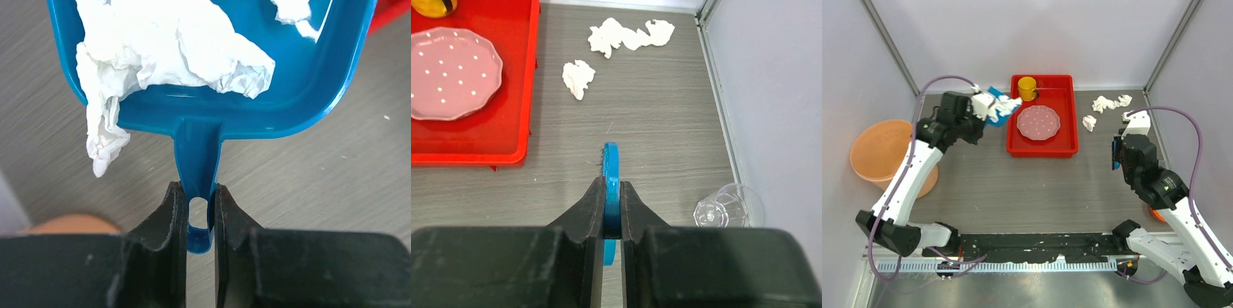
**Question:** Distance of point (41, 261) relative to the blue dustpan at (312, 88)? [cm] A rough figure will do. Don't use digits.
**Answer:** Ten centimetres.

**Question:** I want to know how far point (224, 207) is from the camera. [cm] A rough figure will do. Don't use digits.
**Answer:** Ten centimetres.

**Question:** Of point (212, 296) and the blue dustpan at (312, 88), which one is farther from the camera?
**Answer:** Point (212, 296).

